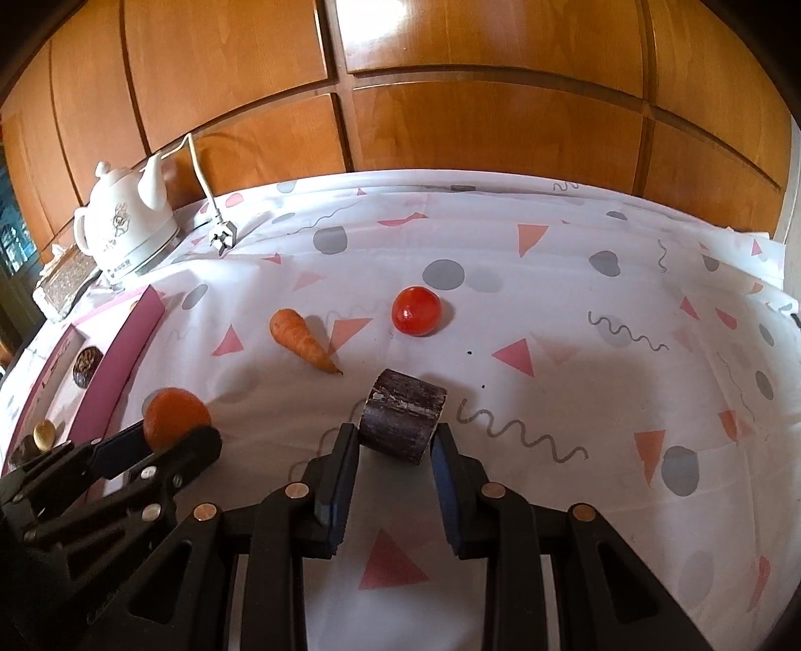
Horizontally, relative to the round red tomato at (415, 308), is the carrot left or right in the picture?
Answer:
left
Relative to the orange at (173, 412), which way is the round red tomato at (415, 308) in the photo: right or left?
Answer:
right
From what you can see, is the round red tomato at (415, 308) too wide to fit between fingers opened to 0.016 m?
Answer:
yep
Toward the round red tomato at (415, 308), does the orange at (173, 412) need to move up or down in the image?
Answer:
up
